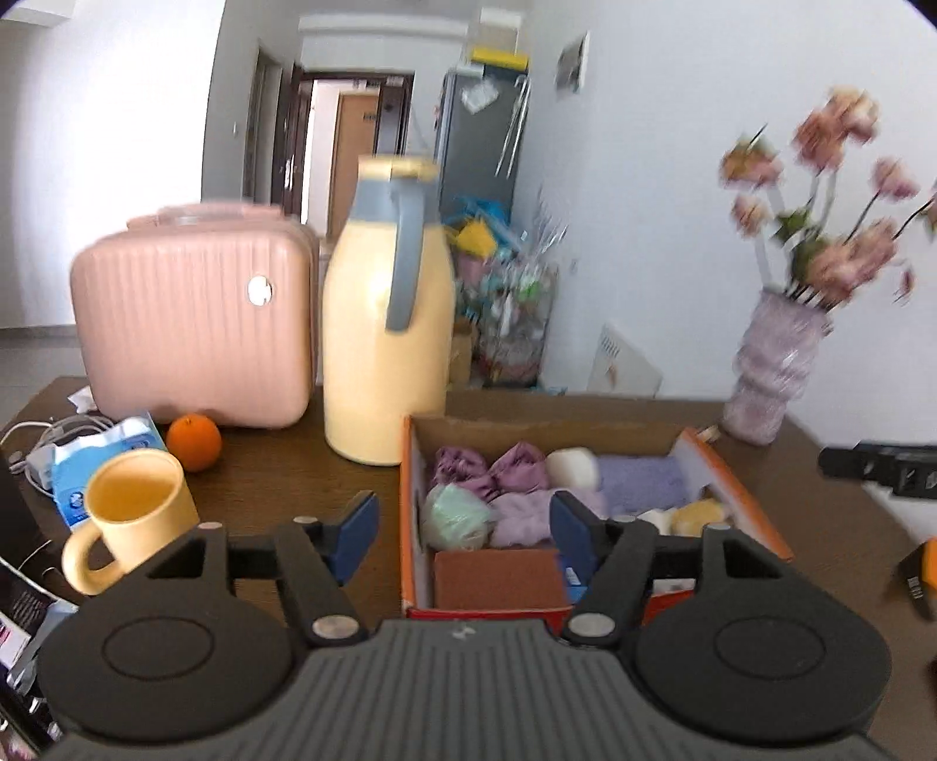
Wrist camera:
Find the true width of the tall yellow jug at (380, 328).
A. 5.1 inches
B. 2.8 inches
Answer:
A
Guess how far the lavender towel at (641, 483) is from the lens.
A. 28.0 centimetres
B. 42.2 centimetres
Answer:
B
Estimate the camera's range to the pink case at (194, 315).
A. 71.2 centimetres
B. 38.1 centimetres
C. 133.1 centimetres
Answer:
B
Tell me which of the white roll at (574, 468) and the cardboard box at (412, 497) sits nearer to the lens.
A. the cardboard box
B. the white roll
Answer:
A
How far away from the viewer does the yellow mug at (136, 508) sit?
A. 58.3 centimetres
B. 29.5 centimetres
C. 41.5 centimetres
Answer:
B
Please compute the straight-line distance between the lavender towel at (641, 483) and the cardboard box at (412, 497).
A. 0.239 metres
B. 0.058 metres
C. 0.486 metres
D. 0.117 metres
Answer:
A
